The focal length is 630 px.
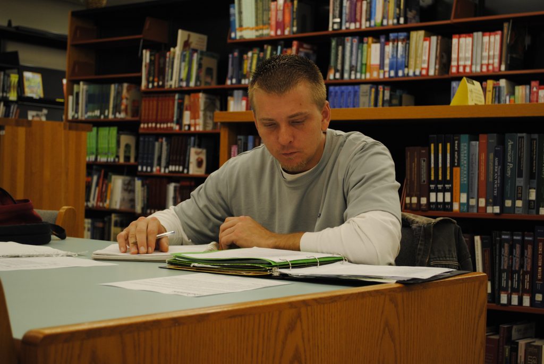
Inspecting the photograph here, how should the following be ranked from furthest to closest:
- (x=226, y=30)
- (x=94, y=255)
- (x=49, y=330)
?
(x=226, y=30) → (x=94, y=255) → (x=49, y=330)

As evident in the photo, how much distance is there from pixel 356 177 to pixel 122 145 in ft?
14.7

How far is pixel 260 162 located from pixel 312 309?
1.07 metres

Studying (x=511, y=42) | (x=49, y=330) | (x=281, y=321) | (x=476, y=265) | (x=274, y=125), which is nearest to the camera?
(x=49, y=330)

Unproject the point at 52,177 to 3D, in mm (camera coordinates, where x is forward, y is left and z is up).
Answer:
(3258, 1135, 22)

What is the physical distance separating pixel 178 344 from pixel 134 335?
0.20ft

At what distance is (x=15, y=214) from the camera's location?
172 cm

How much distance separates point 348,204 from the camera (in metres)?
1.58

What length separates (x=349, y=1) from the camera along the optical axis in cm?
444

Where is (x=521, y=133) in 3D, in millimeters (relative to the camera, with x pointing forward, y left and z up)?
(2377, -942, 182)

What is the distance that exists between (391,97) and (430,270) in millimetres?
3387

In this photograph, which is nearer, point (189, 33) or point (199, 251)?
point (199, 251)

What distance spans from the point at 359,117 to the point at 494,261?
2.71 ft

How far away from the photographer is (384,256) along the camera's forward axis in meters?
1.36

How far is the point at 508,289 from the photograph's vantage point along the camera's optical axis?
2529mm

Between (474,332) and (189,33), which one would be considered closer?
(474,332)

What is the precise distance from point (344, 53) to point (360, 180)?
3054 mm

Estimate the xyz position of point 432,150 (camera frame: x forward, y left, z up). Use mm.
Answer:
(2584, -657, 128)

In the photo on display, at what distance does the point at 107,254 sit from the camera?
1.38m

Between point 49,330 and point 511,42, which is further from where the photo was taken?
point 511,42

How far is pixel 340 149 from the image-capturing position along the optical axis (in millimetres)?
1733

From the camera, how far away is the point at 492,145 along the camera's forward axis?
244cm

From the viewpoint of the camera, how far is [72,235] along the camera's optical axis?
2213 millimetres
